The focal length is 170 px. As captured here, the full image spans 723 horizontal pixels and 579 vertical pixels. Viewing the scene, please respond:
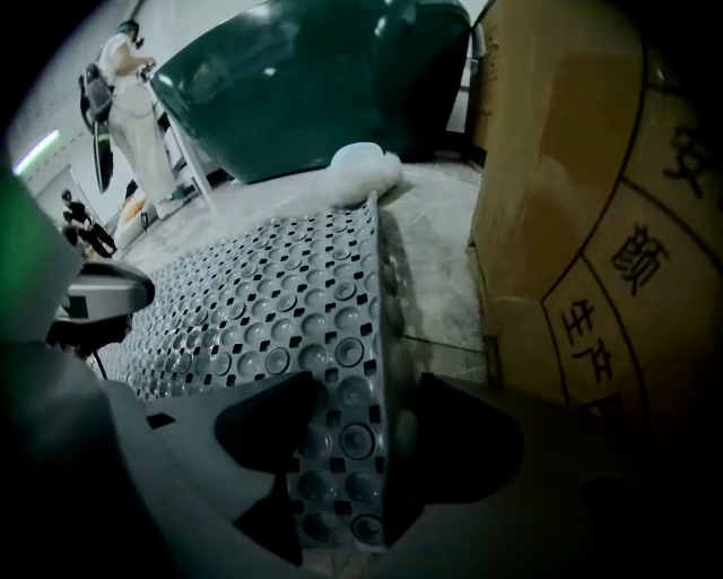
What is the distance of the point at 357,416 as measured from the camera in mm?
89

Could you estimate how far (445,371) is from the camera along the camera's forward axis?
0.102 metres

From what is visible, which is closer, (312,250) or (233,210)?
(312,250)

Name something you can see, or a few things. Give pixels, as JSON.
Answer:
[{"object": "dark green tub", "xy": [306, 80]}]

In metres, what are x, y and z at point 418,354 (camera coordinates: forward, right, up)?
(0.112, 0.039, -0.044)

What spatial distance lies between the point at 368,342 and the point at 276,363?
72 mm

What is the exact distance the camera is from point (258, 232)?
239 millimetres

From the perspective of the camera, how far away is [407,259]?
17.0 cm

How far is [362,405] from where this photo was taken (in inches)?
3.65

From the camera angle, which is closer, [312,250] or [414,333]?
[414,333]

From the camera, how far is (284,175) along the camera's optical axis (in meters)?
0.507

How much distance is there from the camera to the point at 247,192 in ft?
1.536

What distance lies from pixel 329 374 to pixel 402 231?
0.586ft

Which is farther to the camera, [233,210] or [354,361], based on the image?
[233,210]

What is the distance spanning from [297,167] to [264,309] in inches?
21.47

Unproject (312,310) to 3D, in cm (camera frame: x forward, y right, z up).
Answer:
(14.1, -4.3, -1.6)

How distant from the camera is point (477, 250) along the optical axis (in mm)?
131

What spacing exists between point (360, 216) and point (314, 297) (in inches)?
5.48
